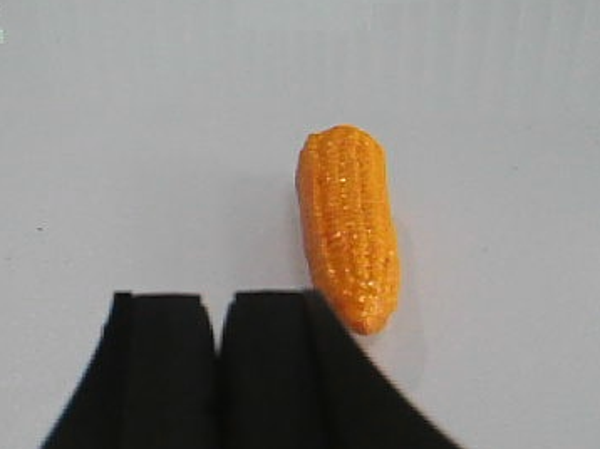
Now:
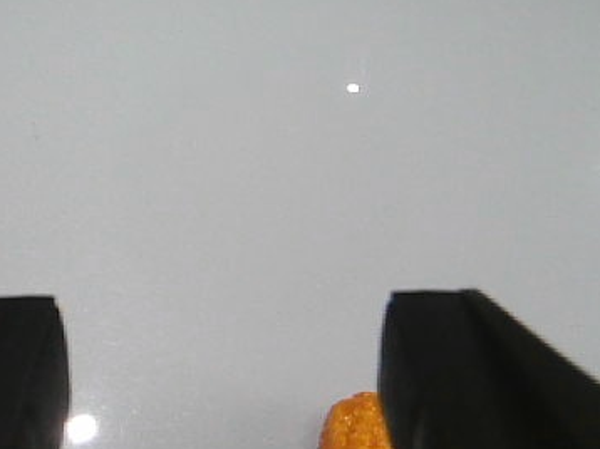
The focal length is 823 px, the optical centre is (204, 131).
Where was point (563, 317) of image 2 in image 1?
[516, 127]
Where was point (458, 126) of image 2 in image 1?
[428, 30]
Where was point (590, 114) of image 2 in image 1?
[544, 23]
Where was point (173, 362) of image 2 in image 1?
[173, 154]
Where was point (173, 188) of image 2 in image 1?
[177, 65]
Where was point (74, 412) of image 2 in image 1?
[85, 180]
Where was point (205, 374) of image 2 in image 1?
[200, 160]
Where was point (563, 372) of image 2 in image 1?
on the gripper
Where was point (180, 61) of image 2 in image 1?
[186, 0]
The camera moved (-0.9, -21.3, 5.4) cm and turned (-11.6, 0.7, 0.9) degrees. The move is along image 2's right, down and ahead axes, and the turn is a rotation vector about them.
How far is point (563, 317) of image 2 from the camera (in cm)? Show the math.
Match in image 1: (516, 127)
Lens distortion: small
With the camera's turn undone = (516, 127) rotated by (11.6, -0.7, -0.9) degrees = (510, -47)
Disparity in y = -47 − 317 = -364 px
Pixels from centre = -47 − 131 = -178 px
Depth = (focal length × move down − pixels from centre × move ahead) ÷ disparity = (823 × (-21.3) − (-178) × 5.4) ÷ (-364) = (-17529.9 − (-961.2)) ÷ (-364) = -16568.7 ÷ (-364) = 45.5 cm
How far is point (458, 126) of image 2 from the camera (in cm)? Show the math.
Match in image 1: (428, 30)
Lens distortion: small
With the camera's turn undone = (428, 30) rotated by (11.6, -0.7, -0.9) degrees = (425, -149)
Disparity in y = -149 − 126 = -275 px
Pixels from centre = -149 − 131 = -280 px
Depth = (focal length × move down − pixels from centre × move ahead) ÷ disparity = (823 × (-21.3) − (-280) × 5.4) ÷ (-275) = (-17529.9 − (-1512)) ÷ (-275) = -16017.9 ÷ (-275) = 58.2 cm
